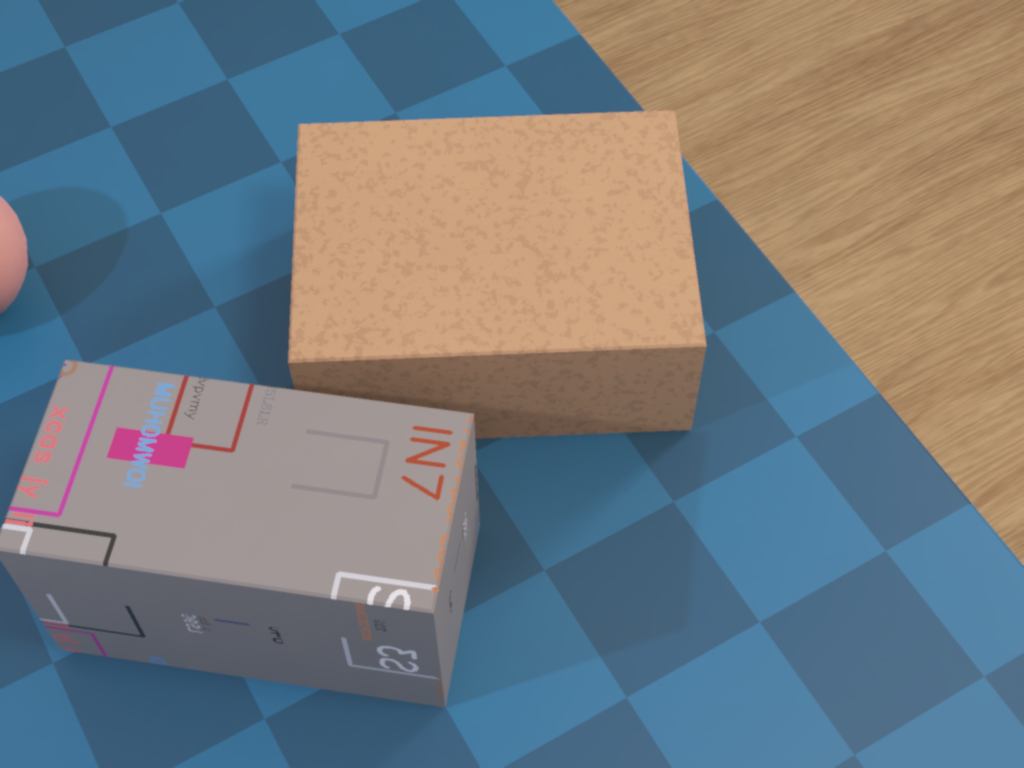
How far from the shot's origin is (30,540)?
1.399 feet

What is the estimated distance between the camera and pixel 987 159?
66.95 inches

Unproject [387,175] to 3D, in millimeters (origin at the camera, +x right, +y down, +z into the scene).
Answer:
(-43, -72, 522)

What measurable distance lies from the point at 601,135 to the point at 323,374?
0.131m

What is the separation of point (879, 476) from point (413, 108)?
0.236 meters

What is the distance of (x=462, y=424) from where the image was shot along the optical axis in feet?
1.462

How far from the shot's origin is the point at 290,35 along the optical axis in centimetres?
63.2

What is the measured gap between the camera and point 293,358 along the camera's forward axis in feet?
1.582

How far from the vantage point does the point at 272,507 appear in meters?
0.431

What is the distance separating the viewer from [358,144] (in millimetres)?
529

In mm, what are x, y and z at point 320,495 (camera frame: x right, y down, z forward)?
(-55, 32, 433)

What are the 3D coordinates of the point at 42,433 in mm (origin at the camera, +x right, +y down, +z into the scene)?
(-137, 14, 445)

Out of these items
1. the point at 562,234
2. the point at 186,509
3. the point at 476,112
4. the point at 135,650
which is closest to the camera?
the point at 186,509

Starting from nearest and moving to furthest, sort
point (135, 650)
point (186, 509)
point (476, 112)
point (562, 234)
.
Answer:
point (186, 509) < point (135, 650) < point (562, 234) < point (476, 112)

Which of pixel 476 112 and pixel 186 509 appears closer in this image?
pixel 186 509

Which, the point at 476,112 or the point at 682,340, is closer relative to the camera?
the point at 682,340

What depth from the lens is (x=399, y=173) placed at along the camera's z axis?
0.522 m

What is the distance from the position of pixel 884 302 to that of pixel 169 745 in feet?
4.092

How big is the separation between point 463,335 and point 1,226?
6.70 inches

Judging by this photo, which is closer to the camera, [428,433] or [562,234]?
[428,433]

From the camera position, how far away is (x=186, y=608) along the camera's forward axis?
0.440 metres

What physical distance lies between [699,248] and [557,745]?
0.200 m

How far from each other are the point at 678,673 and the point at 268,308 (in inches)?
7.90
